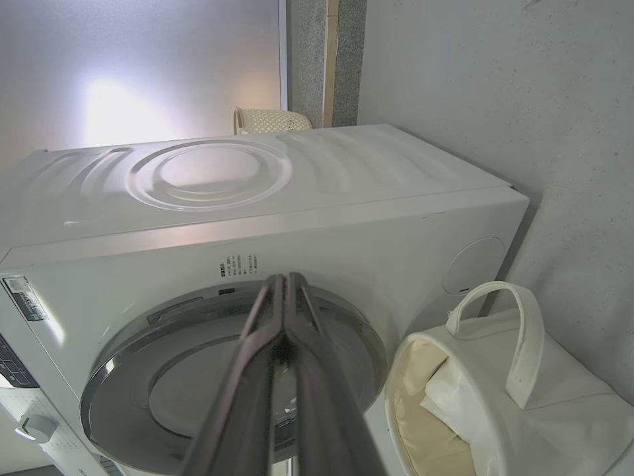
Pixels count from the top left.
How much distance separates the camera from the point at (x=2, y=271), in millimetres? about 323 mm
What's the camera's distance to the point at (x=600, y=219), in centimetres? about 45.0 cm
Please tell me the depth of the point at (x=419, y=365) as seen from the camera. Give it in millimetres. about 612 mm
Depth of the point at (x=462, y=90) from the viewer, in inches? about 26.0 in
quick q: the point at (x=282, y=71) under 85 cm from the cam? no
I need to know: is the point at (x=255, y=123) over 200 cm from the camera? no
